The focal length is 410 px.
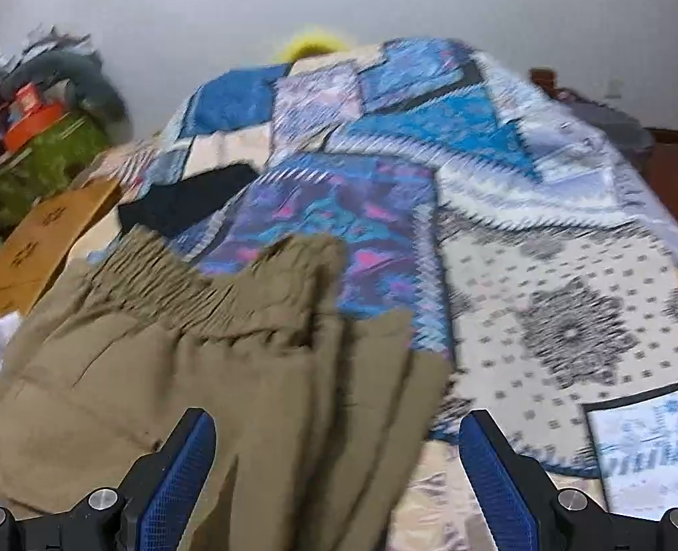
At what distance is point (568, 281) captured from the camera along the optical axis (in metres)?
0.312

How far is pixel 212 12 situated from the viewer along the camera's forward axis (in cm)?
131.4

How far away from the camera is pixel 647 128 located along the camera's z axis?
4.811 ft

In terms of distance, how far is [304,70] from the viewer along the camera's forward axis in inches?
31.56

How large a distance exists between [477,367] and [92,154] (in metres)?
1.826

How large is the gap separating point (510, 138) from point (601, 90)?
1423 millimetres

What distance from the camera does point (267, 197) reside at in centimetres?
40.1

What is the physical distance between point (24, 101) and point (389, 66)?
143.7 cm

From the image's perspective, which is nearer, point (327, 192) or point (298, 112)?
point (327, 192)

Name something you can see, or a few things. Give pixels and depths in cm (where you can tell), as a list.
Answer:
- pants (241, 400)
- green bag (34, 167): 125.8 cm

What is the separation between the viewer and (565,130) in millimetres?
480

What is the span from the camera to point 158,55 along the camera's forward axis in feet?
4.659

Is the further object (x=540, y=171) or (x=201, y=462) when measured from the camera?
(x=540, y=171)

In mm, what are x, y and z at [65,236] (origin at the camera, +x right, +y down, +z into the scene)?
(-547, -92, 695)

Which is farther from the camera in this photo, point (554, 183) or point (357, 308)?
point (554, 183)

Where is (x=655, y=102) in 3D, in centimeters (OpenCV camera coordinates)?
(146.0, -85.1, 137.3)

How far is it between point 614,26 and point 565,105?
0.497m

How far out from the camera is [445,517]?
0.147 meters
